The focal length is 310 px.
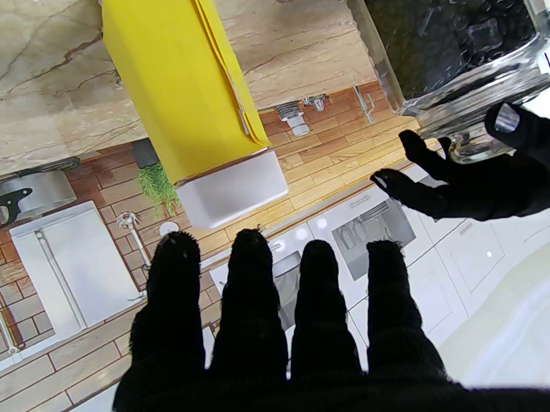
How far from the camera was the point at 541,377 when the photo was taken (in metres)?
0.809

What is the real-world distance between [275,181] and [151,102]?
8.4cm

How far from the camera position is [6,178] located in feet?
1.625

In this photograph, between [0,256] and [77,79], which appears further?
[0,256]

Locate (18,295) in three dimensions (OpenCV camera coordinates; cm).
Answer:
(-35.9, 12.6, 47.5)

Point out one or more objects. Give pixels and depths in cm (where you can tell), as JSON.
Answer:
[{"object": "glass jar", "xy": [450, 40]}, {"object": "white lid", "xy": [233, 194], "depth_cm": 19.4}]

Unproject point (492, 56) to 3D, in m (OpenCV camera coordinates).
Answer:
(0.137, -0.094, 0.182)

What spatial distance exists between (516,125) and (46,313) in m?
0.596

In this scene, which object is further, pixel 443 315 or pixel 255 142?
pixel 443 315

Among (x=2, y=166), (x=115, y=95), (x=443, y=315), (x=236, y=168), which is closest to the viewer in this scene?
(x=236, y=168)

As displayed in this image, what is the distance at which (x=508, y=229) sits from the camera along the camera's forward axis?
89.9 centimetres

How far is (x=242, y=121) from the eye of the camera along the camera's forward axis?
7.46 inches

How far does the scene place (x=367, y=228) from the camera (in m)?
0.720

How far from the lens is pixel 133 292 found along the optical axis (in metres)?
0.523

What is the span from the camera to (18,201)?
0.496m

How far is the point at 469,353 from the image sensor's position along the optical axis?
0.742m

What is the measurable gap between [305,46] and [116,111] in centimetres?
21.0

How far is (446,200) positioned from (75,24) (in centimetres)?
26.7
